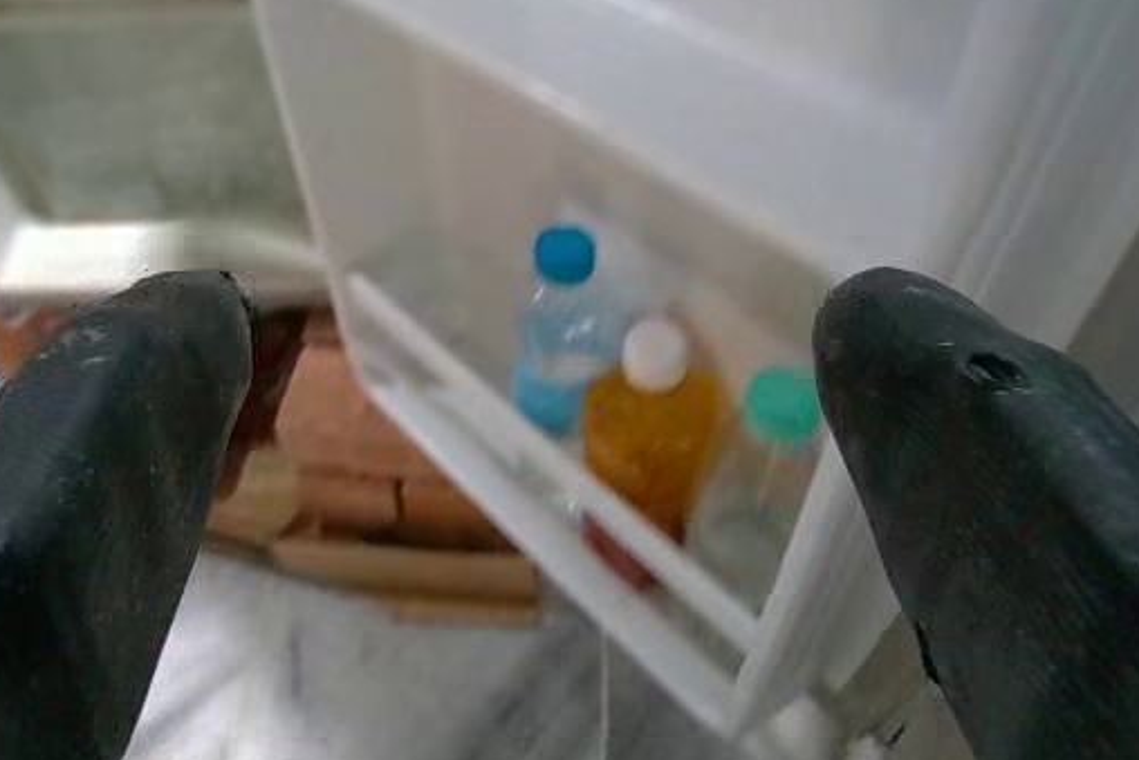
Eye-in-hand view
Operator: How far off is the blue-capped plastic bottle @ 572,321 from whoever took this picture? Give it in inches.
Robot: Around 18.3in.
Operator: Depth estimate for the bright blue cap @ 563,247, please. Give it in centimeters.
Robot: Around 44.5cm.
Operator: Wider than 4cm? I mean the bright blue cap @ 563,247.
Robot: No.
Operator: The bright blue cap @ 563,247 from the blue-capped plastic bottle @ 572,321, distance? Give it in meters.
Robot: Around 0.043m.
